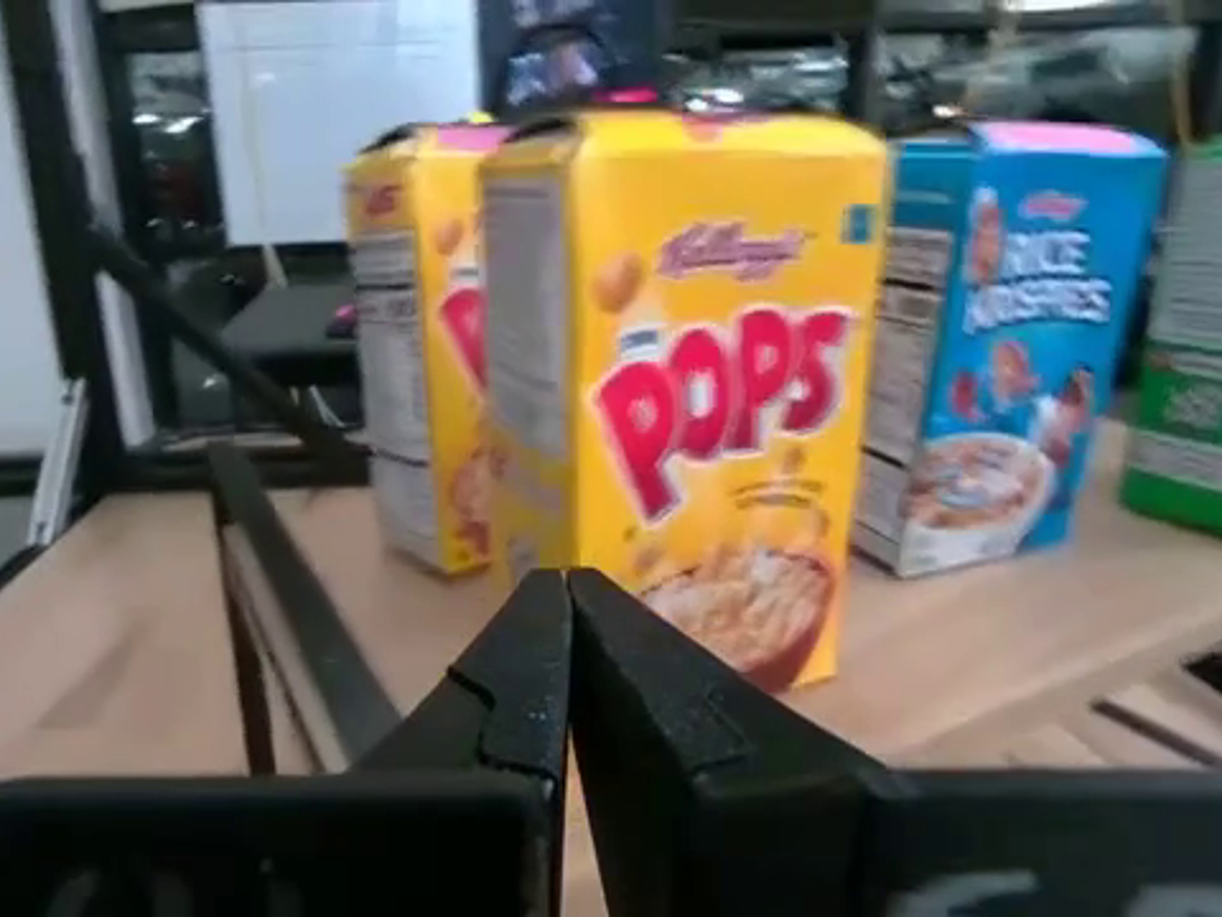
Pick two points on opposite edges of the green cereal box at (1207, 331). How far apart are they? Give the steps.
True span ≈ 12.1 cm
Edge pixels: (1207, 143), (1207, 531)
Span in pixels = 531 - 143 = 388 px
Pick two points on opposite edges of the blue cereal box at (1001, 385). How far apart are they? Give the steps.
True span ≈ 12.6 cm
Edge pixels: (978, 561), (1037, 122)
Span in pixels = √((1037 - 978)² + (561 - 122)²) = 443 px
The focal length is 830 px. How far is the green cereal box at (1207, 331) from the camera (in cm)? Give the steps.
Distance from the camera = focal length × true span / span in pixels = 830 × 12.1 / 388 = 25.9 cm
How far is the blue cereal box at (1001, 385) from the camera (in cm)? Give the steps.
Distance from the camera = focal length × true span / span in pixels = 830 × 12.6 / 443 = 23.6 cm
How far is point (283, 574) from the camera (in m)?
0.192
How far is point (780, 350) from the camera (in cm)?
16.8
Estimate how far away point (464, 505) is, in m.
0.249
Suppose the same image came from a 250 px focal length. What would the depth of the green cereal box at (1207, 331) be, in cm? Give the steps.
Distance from the camera = focal length × true span / span in pixels = 250 × 12.1 / 388 = 7.8 cm
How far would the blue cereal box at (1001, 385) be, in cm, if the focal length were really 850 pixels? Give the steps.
Distance from the camera = focal length × true span / span in pixels = 850 × 12.6 / 443 = 24.2 cm
